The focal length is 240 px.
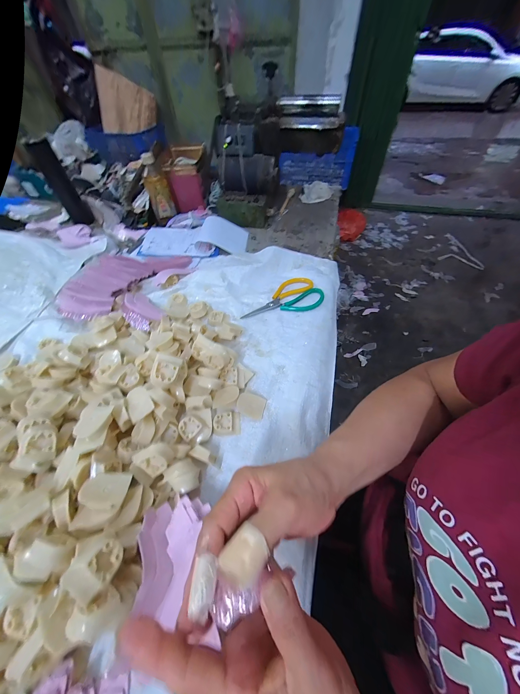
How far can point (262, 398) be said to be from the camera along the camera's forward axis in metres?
0.40

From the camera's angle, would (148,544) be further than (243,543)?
Yes

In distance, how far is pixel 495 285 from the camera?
1.61 metres

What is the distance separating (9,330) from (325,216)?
0.88m

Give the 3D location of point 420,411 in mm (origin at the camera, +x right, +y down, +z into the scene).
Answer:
(174, 70, 255)

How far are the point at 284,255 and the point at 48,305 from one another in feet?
1.80

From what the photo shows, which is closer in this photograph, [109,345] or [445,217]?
[109,345]

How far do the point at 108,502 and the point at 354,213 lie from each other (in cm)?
226.0

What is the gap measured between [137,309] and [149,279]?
129mm

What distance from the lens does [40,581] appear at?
216 mm

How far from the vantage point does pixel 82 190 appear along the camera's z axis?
2.665 ft

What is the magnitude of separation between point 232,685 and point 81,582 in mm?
162

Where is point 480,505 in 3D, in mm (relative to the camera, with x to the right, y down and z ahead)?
(149, 108, 160)

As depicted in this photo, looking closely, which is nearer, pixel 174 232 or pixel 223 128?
pixel 223 128

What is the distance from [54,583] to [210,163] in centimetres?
90.9

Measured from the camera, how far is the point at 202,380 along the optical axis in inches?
14.27

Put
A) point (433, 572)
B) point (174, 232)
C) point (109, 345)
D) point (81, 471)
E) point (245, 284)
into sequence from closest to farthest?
point (433, 572) < point (81, 471) < point (109, 345) < point (245, 284) < point (174, 232)

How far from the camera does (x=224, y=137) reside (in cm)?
61.0

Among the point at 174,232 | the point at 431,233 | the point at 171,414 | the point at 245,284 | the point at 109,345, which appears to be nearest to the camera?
the point at 171,414

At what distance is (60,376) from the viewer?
1.218 feet

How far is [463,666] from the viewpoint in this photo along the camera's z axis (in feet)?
0.46

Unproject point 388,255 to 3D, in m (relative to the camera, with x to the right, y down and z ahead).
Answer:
(0.998, -0.709, 1.834)

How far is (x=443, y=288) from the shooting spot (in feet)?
5.27
